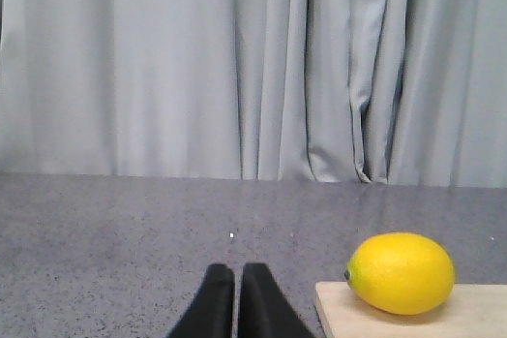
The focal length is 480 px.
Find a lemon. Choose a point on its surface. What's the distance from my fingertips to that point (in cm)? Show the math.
Where the fingertips would meet: pixel (236, 297), depth ~ 11.6 cm
Lemon: pixel (402, 272), depth ~ 36.3 cm
Ahead = object depth - fingertip depth = 36.3 - 11.6 = 24.7 cm
Right of the fingertips ~ 12.5 cm
Down from the fingertips ~ 5.1 cm
Distance = sqrt(ahead**2 + right**2 + down**2) = sqrt(24.7**2 + 12.5**2 + 5.1**2) = 28.1 cm
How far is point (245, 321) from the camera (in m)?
0.10
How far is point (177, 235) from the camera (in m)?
0.55
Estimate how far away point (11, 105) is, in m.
0.69
